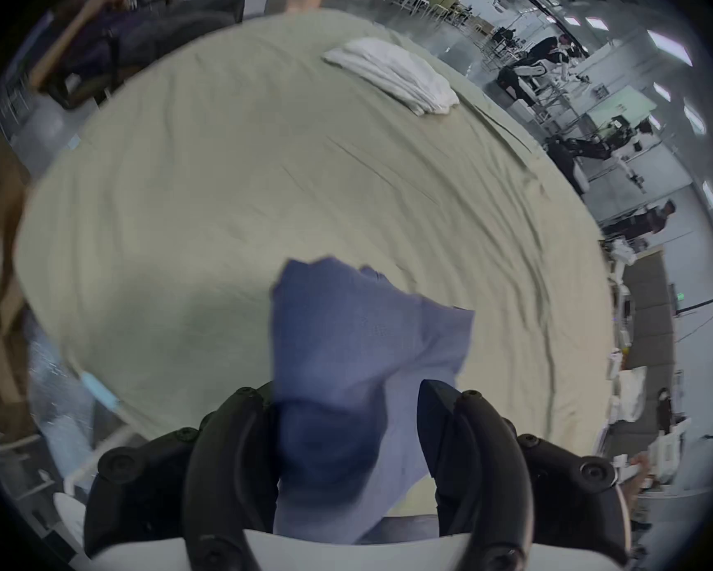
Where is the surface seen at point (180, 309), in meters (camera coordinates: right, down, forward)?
(-0.159, 0.022, 0.172)

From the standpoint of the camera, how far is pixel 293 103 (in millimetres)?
272

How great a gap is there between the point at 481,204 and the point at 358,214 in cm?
23.6

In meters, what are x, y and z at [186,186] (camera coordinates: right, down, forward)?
(-0.188, -0.108, 0.198)

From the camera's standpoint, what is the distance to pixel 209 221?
0.653 feet

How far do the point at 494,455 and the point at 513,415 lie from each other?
1.151 ft

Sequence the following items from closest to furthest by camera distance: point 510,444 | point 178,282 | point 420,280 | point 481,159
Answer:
1. point 510,444
2. point 178,282
3. point 420,280
4. point 481,159

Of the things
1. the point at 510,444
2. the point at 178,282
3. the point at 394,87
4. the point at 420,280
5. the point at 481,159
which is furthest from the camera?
the point at 481,159

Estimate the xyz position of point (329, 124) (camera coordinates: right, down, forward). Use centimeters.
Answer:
(-4.0, -23.0, 28.2)

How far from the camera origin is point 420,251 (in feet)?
0.93

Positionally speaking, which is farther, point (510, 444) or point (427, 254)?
point (427, 254)

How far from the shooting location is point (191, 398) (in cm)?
15.6

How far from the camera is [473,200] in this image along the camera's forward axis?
0.34m

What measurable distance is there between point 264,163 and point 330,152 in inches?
3.45

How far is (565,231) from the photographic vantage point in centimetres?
49.3

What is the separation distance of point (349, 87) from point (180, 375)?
18.82 inches

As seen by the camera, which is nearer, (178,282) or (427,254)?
(178,282)

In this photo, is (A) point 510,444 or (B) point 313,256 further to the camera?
(B) point 313,256

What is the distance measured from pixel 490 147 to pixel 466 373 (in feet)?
1.63

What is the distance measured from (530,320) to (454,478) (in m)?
0.38

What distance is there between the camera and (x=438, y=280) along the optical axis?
28.2 cm

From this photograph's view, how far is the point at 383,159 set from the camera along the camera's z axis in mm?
296

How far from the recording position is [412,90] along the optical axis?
0.34 metres
